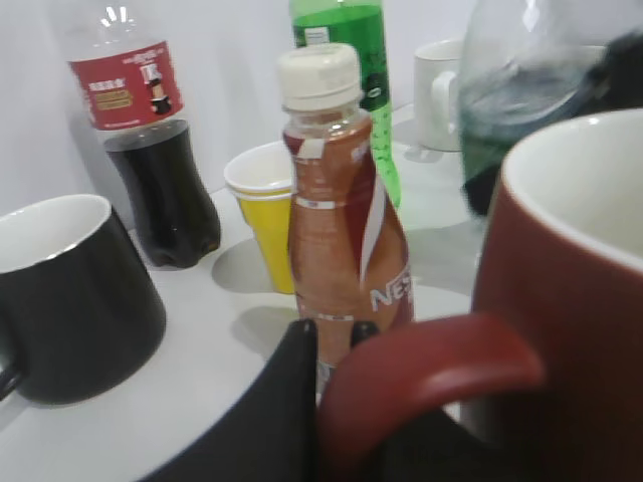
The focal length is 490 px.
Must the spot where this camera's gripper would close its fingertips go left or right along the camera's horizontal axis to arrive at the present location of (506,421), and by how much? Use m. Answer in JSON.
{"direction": "right", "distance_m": 0.028}

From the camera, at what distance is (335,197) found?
0.20 meters

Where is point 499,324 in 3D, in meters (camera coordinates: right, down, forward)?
(0.027, 0.015, 0.076)

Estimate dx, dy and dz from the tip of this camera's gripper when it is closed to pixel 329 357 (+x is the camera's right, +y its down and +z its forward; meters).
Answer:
(0.001, 0.027, 0.110)

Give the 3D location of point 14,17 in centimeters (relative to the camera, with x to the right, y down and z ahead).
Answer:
(-21.6, -14.6, 35.0)

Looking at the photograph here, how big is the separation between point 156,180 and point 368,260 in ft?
0.65

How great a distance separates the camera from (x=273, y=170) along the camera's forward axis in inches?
12.38

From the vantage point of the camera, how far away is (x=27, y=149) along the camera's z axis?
0.38 meters

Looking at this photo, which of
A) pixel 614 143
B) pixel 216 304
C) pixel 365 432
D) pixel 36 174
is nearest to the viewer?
pixel 365 432

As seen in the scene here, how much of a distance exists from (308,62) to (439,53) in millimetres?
358

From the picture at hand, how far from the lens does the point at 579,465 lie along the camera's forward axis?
0.07m

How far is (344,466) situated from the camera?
74mm

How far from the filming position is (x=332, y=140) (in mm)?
187

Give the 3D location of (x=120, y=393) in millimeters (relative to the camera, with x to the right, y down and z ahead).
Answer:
(-110, 93, 273)

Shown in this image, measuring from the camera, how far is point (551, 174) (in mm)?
100

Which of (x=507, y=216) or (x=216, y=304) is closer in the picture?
(x=507, y=216)

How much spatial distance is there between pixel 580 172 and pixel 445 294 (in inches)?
7.91

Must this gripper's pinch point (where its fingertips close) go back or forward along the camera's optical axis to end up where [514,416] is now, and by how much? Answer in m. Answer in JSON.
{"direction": "back", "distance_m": 0.040}

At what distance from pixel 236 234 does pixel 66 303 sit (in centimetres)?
16.7

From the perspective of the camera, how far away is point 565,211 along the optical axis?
0.11m

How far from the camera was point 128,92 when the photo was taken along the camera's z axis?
1.028ft

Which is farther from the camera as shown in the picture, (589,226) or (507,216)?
(589,226)

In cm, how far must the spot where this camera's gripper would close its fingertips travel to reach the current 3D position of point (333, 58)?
11.2

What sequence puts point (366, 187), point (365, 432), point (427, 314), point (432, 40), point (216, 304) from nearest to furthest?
point (365, 432) < point (366, 187) < point (427, 314) < point (216, 304) < point (432, 40)

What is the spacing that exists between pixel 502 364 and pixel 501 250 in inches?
0.73

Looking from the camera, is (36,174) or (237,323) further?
(36,174)
